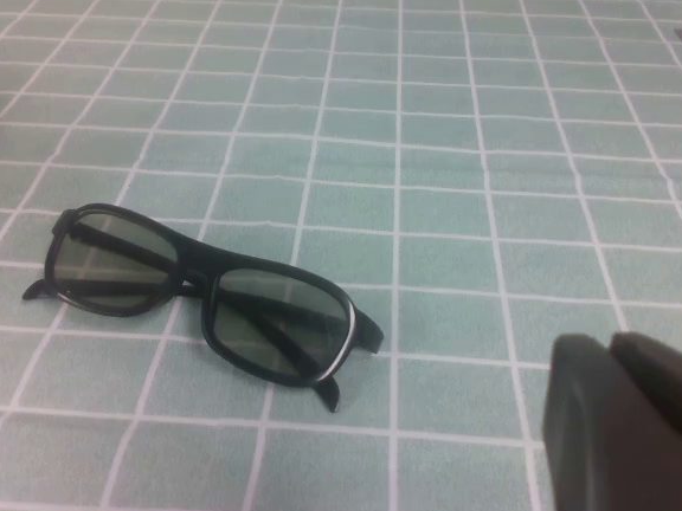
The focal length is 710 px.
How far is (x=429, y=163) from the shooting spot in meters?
0.401

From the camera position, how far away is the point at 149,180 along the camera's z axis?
382 millimetres

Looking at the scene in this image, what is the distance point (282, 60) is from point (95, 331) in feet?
0.870

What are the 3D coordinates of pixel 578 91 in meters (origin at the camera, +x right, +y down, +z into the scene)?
(0.154, -0.107, 0.469)

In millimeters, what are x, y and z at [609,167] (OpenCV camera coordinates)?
(149, -49, 401)

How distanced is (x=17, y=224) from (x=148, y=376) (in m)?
0.127

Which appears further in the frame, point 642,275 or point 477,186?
point 477,186

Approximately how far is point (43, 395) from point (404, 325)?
146mm

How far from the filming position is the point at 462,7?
22.52 inches

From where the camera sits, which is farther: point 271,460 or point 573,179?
point 573,179

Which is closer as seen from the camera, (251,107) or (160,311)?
(160,311)

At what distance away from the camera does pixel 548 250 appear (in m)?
0.346

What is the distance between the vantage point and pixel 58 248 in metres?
0.334

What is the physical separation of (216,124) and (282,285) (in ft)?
0.494

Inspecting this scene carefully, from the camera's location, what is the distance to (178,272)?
312 mm

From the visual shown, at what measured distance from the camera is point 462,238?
35.1 cm

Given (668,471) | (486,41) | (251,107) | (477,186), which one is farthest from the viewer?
(486,41)

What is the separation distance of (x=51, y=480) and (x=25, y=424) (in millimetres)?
29

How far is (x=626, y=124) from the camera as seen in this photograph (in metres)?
0.438

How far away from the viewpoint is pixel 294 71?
48.3 cm

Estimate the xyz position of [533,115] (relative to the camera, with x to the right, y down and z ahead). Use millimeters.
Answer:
(119, -87, 444)

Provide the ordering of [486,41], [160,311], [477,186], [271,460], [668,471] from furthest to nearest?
[486,41], [477,186], [160,311], [271,460], [668,471]

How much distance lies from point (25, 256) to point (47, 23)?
27.6 centimetres
